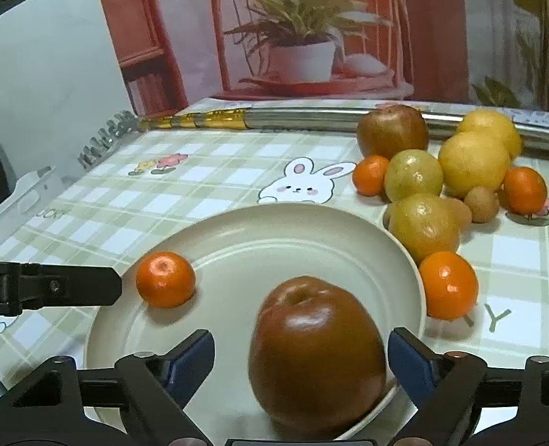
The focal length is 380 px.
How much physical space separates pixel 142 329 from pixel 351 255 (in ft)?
0.476

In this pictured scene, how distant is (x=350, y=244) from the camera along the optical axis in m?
0.247

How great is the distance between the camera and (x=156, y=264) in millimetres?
241

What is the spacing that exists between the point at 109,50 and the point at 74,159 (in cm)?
45.5

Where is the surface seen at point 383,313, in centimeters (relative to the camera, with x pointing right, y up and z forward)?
(6.0, -5.0, 20.2)

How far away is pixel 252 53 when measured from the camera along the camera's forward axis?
777mm

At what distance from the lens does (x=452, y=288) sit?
0.183 m

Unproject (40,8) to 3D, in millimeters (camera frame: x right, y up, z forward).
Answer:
(-880, 804, 1066)

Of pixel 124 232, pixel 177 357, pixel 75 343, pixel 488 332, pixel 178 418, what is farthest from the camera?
pixel 124 232

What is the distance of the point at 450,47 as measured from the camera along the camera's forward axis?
60.7 cm

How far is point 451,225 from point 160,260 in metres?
0.185

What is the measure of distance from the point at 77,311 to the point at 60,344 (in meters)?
0.034

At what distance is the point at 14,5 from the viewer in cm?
104.3

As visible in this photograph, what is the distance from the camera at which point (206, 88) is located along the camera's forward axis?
0.876m

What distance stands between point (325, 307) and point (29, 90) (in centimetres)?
155.4

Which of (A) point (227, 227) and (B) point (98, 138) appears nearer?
(A) point (227, 227)

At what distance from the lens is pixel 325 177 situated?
362mm

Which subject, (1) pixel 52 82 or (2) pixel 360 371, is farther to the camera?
(1) pixel 52 82

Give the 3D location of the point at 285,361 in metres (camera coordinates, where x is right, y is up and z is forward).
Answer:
(0.003, -0.046, 0.121)

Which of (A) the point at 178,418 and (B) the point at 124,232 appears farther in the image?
(B) the point at 124,232

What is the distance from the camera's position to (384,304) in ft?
0.674

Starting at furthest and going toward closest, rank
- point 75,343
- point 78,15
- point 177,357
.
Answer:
point 78,15, point 75,343, point 177,357

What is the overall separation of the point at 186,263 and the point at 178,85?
766 millimetres
